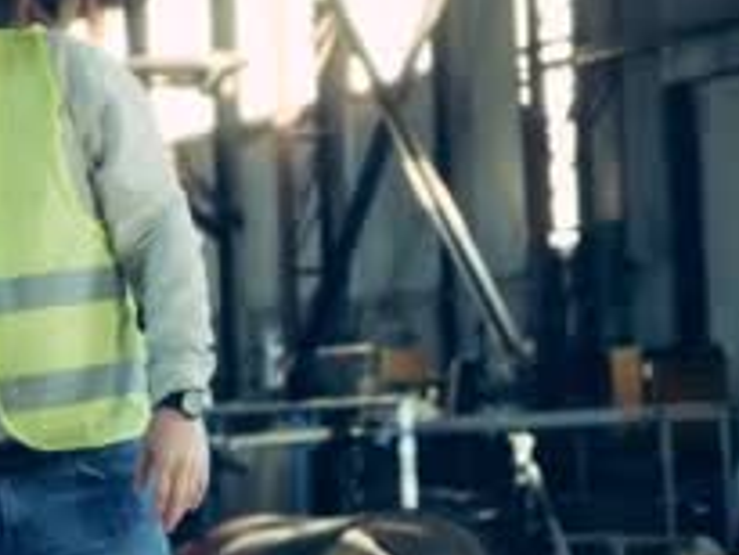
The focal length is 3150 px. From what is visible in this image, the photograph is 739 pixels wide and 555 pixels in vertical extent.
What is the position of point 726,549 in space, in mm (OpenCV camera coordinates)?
(1707, 1307, 15258)

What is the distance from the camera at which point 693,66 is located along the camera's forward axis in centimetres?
1704

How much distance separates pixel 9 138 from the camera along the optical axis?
431cm

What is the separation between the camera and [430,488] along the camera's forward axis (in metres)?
19.2

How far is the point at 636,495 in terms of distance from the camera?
16585 millimetres

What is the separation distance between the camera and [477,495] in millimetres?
17882

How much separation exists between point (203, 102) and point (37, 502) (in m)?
19.7

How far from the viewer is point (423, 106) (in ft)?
65.6

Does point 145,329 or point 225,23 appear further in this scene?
point 225,23

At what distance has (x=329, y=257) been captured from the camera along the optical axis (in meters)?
21.2

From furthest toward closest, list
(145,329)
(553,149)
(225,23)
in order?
(225,23) → (553,149) → (145,329)

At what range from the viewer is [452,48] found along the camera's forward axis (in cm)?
1957

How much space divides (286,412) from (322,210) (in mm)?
2520

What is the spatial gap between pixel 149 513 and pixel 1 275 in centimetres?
39

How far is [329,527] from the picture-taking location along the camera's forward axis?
1295 centimetres

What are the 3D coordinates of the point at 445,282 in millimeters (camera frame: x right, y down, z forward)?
(469, 34, 19711)

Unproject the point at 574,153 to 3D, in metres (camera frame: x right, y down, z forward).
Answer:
(1.17, -0.71, 18.21)

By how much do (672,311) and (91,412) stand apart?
13.3m

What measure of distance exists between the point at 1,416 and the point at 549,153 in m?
14.3

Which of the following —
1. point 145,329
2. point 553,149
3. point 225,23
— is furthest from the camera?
point 225,23

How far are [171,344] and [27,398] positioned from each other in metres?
0.21
